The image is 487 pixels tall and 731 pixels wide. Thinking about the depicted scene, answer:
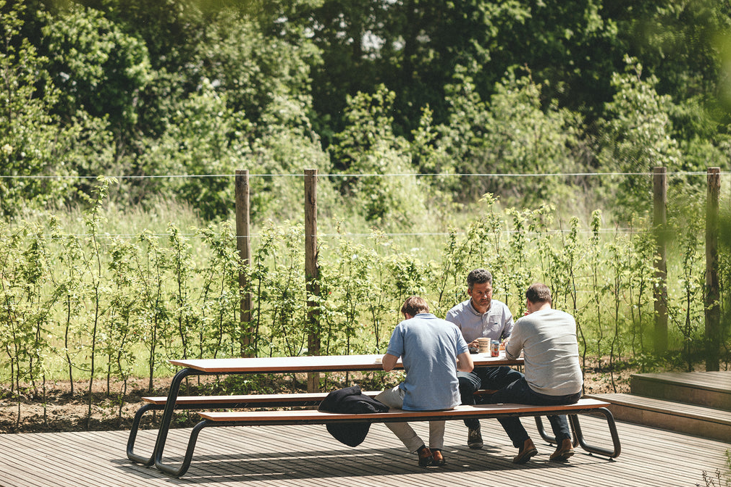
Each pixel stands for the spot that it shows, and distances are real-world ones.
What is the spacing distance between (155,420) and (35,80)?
15764 millimetres

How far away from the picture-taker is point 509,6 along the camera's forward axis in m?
35.2

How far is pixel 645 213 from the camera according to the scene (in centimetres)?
348

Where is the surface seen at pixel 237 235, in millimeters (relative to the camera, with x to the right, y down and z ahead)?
(-1084, -71, 18359)

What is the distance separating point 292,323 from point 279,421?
509cm

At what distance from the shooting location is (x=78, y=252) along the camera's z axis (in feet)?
58.9

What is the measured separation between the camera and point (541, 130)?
42.6 m

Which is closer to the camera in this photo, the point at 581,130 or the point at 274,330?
the point at 274,330

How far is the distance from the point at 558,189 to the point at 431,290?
73.6 feet

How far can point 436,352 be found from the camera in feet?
43.9

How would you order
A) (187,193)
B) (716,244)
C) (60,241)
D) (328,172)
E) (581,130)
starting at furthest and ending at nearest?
1. (581,130)
2. (328,172)
3. (187,193)
4. (60,241)
5. (716,244)

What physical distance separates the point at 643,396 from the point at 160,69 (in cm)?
1004

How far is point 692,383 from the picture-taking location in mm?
2522

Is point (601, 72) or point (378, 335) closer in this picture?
point (378, 335)

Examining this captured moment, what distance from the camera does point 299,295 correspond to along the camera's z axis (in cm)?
1827

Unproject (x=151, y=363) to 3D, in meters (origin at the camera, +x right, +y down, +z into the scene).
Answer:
(-1.79, 1.00, 18.06)

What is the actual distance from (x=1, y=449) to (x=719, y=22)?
13868 mm

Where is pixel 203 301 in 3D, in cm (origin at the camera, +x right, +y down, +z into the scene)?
(-143, 51, 1897)

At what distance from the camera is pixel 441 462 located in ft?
46.3

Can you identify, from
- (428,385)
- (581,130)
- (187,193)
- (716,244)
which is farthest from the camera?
(581,130)

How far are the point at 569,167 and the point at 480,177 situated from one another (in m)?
2.02

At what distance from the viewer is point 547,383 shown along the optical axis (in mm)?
13759

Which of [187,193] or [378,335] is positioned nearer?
[378,335]
